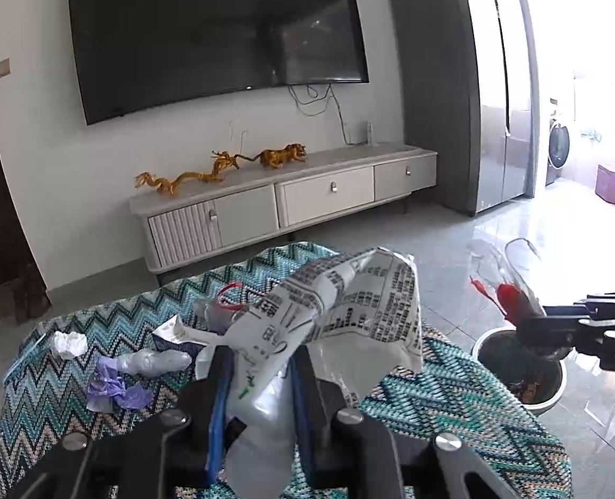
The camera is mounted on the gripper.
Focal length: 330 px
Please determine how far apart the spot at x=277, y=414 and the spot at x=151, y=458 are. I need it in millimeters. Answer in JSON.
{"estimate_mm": 43}

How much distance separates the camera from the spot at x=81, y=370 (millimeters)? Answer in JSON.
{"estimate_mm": 352}

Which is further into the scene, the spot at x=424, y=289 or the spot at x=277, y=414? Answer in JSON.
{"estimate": "spot at x=424, y=289"}

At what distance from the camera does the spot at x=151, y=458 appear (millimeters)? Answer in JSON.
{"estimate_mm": 55}

